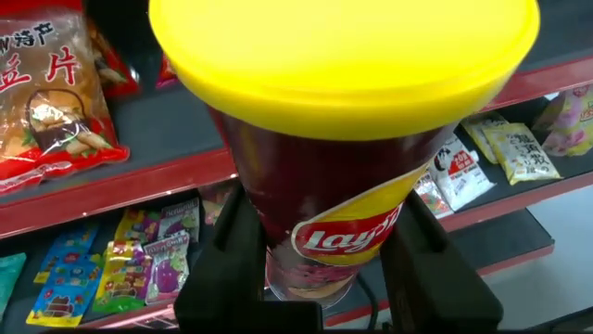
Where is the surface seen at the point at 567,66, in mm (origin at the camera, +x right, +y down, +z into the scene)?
(362, -144, 401)

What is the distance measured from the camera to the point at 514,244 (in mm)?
1102

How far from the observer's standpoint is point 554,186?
782mm

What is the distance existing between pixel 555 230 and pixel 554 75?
1153 mm

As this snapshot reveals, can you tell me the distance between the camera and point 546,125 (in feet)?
2.670

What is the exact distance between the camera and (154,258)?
0.709 m

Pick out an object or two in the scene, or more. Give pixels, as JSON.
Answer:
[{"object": "yellow lid", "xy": [343, 56]}, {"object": "held can", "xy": [334, 194]}]

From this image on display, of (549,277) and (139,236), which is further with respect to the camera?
(549,277)

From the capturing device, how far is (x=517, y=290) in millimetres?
1116

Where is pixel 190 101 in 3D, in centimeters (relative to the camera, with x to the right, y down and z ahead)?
(-15.3, -10.5, 43.5)

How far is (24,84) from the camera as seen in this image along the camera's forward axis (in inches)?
13.90

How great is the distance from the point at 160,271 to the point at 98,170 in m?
0.410

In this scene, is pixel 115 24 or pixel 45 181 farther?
pixel 115 24

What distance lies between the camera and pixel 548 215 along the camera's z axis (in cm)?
126.8

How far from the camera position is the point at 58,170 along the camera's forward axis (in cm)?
35.9

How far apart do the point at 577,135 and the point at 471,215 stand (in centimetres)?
35.5

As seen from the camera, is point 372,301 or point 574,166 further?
point 372,301

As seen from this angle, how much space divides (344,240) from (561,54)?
20.00 inches
